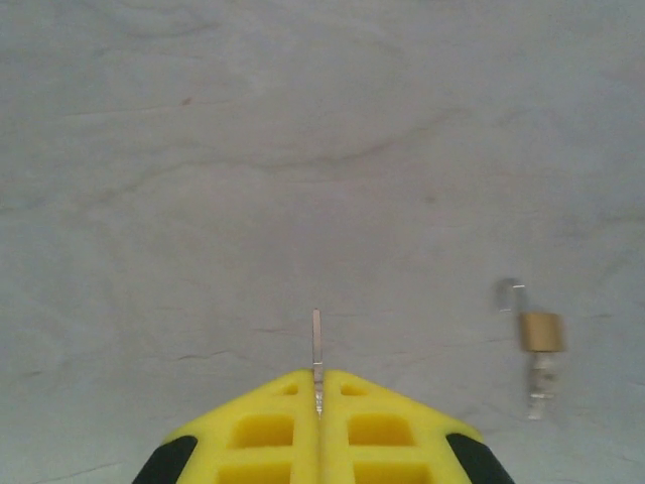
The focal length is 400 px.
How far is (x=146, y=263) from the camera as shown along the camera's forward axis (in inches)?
8.75

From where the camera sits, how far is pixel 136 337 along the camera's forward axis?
208mm

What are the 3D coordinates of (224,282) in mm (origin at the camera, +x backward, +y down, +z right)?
(-228, 23, -53)

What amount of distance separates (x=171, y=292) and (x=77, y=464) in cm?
9.0

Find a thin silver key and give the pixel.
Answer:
[316, 343]

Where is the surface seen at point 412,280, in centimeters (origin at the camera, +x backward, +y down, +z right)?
(-25.7, 2.4, 6.2)

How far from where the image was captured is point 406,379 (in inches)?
9.20

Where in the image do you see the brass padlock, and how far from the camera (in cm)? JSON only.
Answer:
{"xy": [540, 331], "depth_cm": 26.1}

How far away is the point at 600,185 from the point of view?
32.6cm

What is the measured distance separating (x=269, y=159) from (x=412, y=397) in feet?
0.568

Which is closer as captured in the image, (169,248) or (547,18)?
(169,248)

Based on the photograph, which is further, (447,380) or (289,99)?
(289,99)

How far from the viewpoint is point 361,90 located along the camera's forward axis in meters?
0.302

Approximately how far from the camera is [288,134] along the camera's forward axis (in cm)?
27.3

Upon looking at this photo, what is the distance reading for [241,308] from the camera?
226 mm

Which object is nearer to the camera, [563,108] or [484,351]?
[484,351]

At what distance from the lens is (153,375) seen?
20.4 cm

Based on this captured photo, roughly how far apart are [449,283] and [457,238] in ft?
0.113

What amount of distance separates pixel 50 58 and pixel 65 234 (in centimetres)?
12.3
